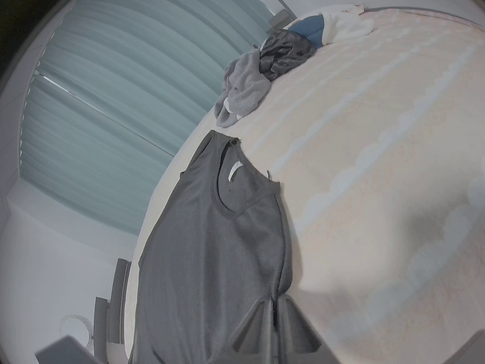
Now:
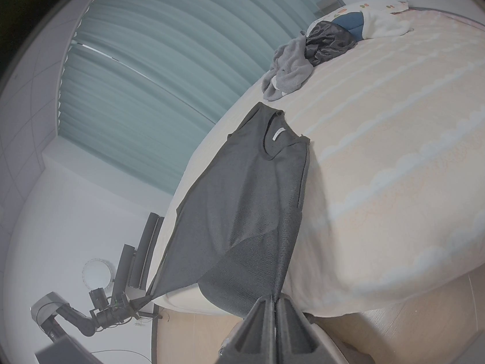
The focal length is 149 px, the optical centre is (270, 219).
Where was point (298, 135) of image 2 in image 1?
[262, 173]
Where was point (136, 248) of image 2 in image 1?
[108, 300]
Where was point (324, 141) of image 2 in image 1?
[306, 184]
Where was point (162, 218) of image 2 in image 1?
[129, 264]
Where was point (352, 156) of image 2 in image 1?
[363, 214]
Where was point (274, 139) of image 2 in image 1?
[230, 179]
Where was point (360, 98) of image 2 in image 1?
[344, 110]
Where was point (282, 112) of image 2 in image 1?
[237, 140]
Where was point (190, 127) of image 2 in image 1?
[149, 162]
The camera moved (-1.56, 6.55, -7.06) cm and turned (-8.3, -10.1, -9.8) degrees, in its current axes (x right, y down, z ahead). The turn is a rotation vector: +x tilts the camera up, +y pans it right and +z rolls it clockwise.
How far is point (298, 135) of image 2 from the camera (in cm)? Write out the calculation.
Match in image 1: (262, 173)
Lens distortion: too large to triangulate
Depth by eye ≈ 23.0 cm
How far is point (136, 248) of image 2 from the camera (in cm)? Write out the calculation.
Match in image 1: (108, 300)
Lens distortion: too large to triangulate
Depth by eye ≈ 176.9 cm
